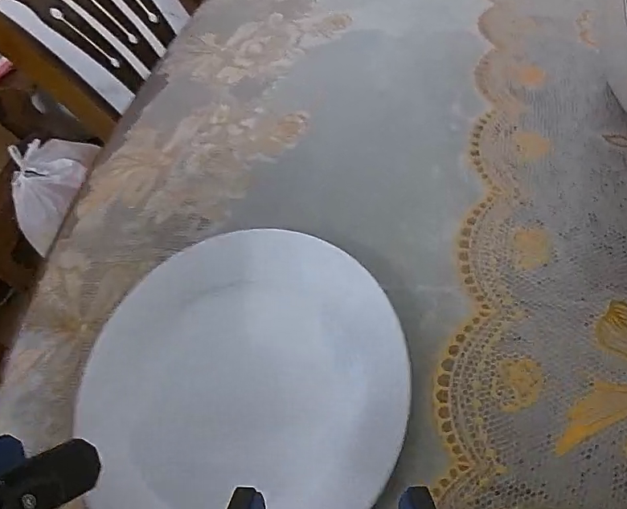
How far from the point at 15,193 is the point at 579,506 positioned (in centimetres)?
147.1

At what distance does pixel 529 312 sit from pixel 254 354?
0.364 feet

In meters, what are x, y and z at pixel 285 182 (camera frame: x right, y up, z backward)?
(-0.014, 0.037, -0.252)

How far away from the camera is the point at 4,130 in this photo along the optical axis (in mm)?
1358

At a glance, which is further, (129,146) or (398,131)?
(129,146)

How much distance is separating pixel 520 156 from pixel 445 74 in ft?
0.25

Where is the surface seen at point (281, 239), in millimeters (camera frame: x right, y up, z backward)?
(-13, 7, -213)

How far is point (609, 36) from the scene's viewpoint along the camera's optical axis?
0.598ft

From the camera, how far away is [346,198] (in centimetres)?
23.3

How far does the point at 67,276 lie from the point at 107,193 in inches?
2.47

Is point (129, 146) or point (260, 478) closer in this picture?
point (260, 478)

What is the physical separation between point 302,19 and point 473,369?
0.971ft

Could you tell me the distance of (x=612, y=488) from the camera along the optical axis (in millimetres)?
130

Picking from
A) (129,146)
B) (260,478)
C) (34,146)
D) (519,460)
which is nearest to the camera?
(519,460)

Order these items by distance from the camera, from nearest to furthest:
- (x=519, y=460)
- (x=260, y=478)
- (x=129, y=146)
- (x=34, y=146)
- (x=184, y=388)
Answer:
(x=519, y=460), (x=260, y=478), (x=184, y=388), (x=129, y=146), (x=34, y=146)

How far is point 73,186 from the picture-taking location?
1.28m

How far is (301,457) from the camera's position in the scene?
0.17 metres

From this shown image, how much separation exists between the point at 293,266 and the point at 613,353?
132 millimetres

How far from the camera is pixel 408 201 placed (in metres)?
0.22

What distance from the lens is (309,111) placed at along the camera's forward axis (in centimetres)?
28.0

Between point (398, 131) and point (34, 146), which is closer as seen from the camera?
point (398, 131)

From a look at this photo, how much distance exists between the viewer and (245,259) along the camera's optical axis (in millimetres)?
217

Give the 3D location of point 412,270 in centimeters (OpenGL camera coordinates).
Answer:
(4.0, -0.6, -20.0)
